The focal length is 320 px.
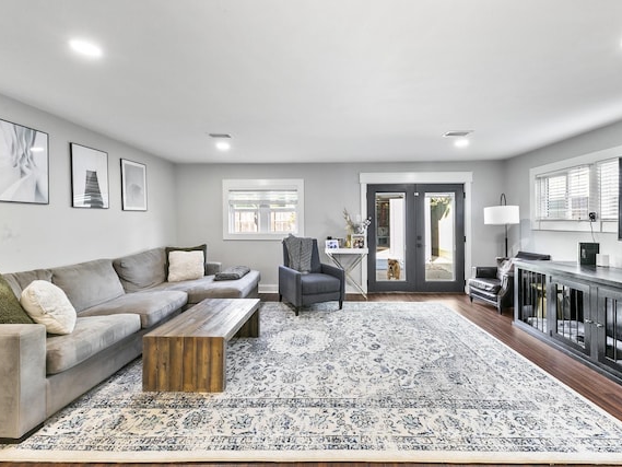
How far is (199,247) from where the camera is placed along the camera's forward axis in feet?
16.3

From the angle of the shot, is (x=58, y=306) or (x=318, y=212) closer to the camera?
(x=58, y=306)

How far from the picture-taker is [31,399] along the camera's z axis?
6.09 feet

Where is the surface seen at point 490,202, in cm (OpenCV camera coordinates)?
(312, -53, 553)

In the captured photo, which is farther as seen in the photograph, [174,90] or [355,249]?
[355,249]

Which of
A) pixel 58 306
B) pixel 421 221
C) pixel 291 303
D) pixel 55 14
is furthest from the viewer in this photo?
pixel 421 221

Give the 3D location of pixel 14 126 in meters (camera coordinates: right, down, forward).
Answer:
(-2.54, -0.92, 2.83)

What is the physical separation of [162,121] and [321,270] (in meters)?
2.93

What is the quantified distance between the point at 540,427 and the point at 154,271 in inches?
171

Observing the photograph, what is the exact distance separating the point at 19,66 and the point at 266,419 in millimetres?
2871

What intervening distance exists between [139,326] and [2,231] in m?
1.34

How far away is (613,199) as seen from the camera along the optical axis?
342 cm

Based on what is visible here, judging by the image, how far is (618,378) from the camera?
7.95 ft

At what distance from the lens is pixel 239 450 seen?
174cm

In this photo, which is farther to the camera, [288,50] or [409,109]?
[409,109]

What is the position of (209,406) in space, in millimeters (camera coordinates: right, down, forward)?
(-671, 1144, 2151)

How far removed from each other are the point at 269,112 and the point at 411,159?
3069mm

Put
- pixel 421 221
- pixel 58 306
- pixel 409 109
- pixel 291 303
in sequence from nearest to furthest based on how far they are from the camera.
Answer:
1. pixel 58 306
2. pixel 409 109
3. pixel 291 303
4. pixel 421 221

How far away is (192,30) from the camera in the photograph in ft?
5.92

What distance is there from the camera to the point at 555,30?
178 centimetres

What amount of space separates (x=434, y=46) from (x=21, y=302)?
3158mm

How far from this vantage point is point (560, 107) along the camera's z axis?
2.96 m

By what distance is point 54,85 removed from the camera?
2.57 meters
